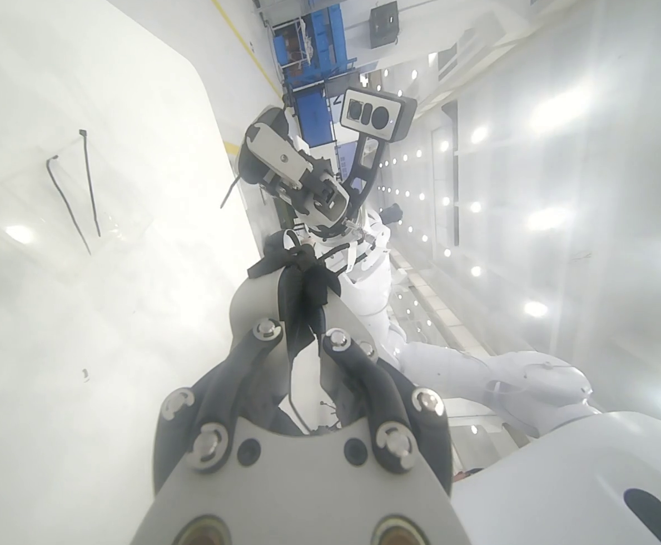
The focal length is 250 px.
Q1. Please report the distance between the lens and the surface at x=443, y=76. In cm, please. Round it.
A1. 589cm

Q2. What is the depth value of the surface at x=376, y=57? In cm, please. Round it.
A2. 548cm

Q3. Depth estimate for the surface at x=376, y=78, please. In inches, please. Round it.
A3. 240in

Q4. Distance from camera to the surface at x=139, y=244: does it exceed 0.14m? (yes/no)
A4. yes

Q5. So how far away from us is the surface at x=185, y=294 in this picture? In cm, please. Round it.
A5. 36cm

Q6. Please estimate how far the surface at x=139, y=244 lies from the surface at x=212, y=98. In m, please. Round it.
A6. 2.36m

